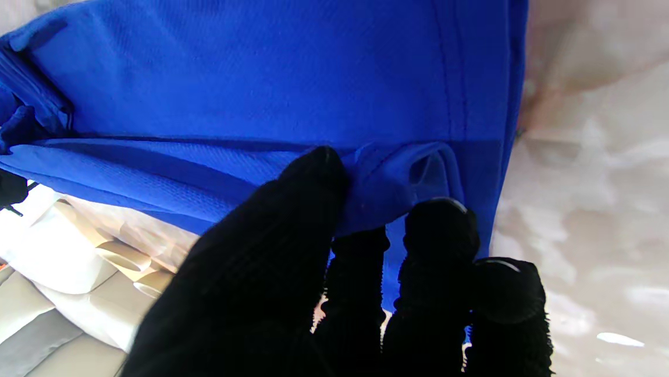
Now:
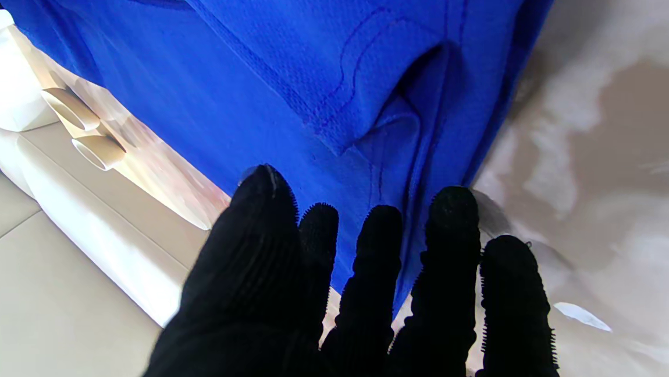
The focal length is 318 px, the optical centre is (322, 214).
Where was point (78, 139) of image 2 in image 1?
[138, 281]
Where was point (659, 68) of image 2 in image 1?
[587, 211]
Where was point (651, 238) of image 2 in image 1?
[634, 288]
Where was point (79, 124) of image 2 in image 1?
[135, 267]
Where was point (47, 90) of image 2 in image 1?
[100, 246]
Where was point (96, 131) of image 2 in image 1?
[151, 268]
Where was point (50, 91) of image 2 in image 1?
[102, 246]
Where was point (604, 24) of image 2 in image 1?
[545, 195]
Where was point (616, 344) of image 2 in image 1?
[654, 353]
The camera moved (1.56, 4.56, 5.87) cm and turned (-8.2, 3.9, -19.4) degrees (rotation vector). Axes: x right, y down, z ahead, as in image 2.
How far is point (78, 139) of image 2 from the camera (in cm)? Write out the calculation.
Same point in image 1: (138, 281)
Lens distortion: small
Without the rotation = (138, 281) rotated by (8.2, -3.9, 19.4) degrees = (105, 167)
Shift in y = 167 - 139 = 28 px
Pixels from centre = 167 - 214 = -47 px
Depth = (focal length * move down - pixels from centre * move ahead) / shift = (318 * 4.56 - (-47) * 5.87) / 28 = (1450.08 - (-275.89)) / 28 = 1725.97 / 28 = 61.6 cm
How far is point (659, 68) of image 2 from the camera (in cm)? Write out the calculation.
Same point in image 1: (587, 211)
Lens distortion: too large to triangulate
Depth ~ 6.8 cm
